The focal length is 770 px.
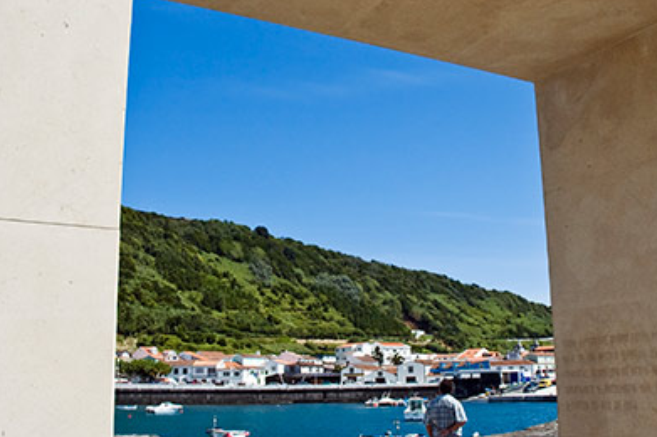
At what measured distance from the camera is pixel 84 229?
2612 millimetres

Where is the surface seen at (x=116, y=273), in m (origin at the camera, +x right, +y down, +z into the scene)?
(-0.70, 0.18, 2.58)

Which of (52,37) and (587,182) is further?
(587,182)

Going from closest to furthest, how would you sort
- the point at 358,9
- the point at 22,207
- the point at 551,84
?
the point at 22,207
the point at 358,9
the point at 551,84

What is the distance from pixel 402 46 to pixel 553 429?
15.7 m

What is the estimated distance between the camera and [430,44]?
520cm

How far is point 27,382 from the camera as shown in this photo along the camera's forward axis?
8.00 ft

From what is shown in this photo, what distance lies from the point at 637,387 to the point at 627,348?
0.25 metres

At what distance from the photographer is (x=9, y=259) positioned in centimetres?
248

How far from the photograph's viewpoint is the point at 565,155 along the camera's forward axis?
5664 mm

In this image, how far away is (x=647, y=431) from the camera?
477 centimetres

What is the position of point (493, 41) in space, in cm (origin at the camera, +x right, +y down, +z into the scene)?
(111, -119, 516)

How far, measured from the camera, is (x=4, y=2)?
2.62m

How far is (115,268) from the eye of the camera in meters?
2.61

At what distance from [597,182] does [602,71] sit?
0.78m

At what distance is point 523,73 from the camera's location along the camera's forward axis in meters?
5.80

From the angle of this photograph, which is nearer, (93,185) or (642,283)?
(93,185)

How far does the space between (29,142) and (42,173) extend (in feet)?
0.38

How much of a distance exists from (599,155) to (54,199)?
3.96 metres

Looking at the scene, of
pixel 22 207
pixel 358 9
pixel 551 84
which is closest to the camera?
pixel 22 207

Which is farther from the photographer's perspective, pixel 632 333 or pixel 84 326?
pixel 632 333

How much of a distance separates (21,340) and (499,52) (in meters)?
3.95

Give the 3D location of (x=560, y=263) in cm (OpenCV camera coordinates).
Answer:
(169, 32, 561)
